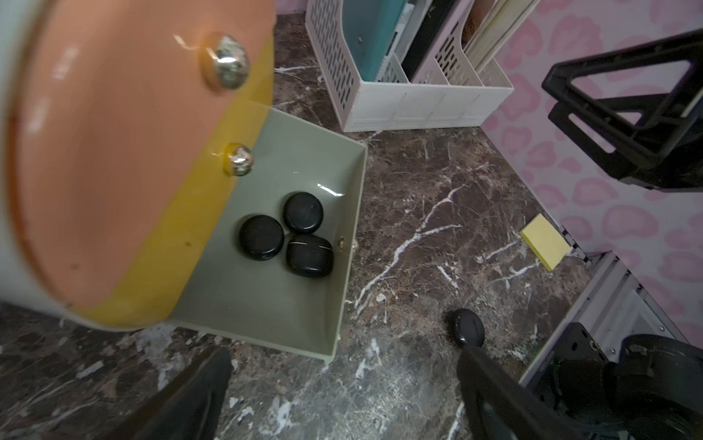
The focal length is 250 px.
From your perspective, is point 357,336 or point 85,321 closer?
point 85,321

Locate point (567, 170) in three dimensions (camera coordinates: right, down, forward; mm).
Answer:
(472, -97, 517)

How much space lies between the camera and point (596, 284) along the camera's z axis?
1.474ft

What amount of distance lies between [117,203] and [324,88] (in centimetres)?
41.3

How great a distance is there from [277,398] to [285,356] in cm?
3.5

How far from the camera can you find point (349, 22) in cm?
34.4

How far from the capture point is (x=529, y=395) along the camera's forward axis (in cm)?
7.0

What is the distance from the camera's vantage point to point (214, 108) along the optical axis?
134 millimetres

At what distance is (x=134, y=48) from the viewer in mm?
80

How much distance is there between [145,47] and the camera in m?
0.084

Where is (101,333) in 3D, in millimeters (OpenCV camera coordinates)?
(-227, 100, 230)

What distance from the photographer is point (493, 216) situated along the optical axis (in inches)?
17.34

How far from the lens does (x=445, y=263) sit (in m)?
0.372

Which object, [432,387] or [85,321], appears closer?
[85,321]

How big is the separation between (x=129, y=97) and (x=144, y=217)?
0.163 ft

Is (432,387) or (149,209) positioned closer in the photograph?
(149,209)

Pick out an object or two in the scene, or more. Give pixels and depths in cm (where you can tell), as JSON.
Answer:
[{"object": "table", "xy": [419, 182], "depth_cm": 42.1}, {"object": "drawer", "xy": [267, 301]}]

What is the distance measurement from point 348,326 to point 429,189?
9.97 inches
